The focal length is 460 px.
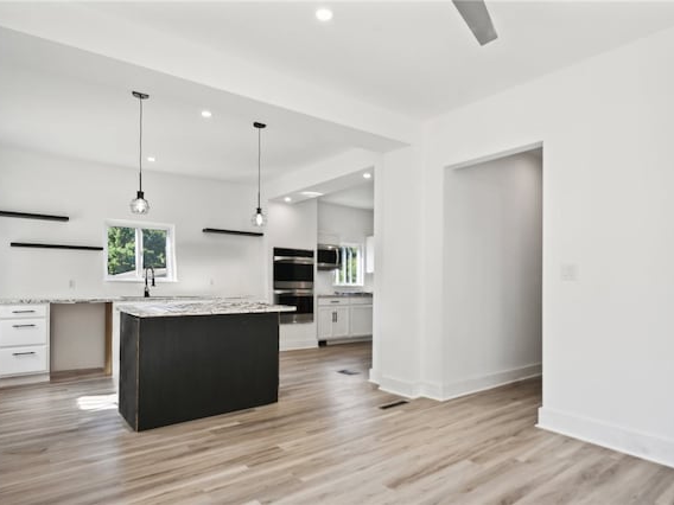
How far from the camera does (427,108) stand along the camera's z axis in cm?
422

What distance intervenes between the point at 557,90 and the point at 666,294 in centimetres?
165

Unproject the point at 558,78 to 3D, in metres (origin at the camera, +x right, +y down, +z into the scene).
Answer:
(1.66, -1.31, 3.51)

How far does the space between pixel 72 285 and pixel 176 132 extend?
99.0 inches

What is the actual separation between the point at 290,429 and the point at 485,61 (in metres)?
3.05

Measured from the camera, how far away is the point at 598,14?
2.79m

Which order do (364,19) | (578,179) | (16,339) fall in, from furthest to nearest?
(16,339)
(578,179)
(364,19)

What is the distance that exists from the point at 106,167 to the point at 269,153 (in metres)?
2.25

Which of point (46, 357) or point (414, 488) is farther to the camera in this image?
point (46, 357)

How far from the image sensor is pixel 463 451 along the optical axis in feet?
9.87

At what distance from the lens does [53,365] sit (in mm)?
5429

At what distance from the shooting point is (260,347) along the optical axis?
407 centimetres

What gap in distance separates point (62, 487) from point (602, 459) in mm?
3154

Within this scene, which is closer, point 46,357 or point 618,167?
point 618,167

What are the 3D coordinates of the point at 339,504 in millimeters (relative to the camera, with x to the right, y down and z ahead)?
(14, 1248, 2279)

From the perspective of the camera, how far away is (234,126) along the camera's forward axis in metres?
4.60

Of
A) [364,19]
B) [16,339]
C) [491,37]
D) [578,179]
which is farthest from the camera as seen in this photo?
[16,339]

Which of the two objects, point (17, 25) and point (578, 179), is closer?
point (17, 25)

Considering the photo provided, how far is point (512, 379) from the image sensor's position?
496 centimetres

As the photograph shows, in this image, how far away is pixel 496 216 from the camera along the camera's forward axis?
4897 mm

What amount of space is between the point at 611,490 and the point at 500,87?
2919 millimetres

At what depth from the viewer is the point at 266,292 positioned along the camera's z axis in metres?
7.24

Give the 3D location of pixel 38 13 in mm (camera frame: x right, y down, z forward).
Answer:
(-1635, -1310, 2477)
